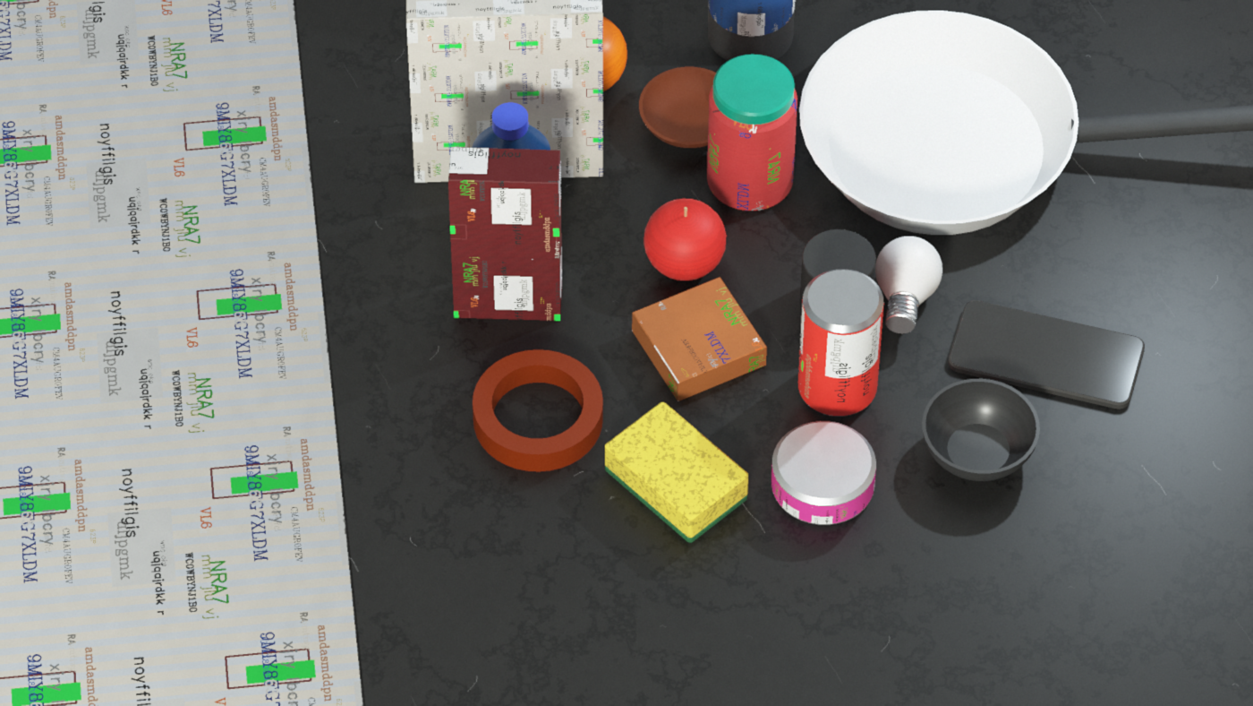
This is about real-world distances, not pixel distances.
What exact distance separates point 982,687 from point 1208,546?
0.235m

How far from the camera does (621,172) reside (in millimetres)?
4030

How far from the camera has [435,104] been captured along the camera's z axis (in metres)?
3.940

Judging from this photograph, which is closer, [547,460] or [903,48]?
[547,460]

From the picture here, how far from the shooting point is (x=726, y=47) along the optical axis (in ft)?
13.437

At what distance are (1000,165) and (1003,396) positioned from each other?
0.876 ft

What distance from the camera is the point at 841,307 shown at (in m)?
3.787

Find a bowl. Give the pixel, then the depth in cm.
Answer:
[980, 429], 385.9 cm

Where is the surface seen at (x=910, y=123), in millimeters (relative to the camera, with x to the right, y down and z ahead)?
(248, -200, 4060)

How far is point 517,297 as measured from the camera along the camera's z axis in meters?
3.907

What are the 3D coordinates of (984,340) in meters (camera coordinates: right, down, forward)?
(0.300, -0.011, 3.911)

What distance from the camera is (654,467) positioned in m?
3.797

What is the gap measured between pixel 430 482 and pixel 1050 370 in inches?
20.74

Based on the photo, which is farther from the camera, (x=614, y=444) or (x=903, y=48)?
(x=903, y=48)

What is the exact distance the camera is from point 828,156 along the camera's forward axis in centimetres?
403.0

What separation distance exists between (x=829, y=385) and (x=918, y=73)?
0.386 meters

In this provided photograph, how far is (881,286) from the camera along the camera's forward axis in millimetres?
3922
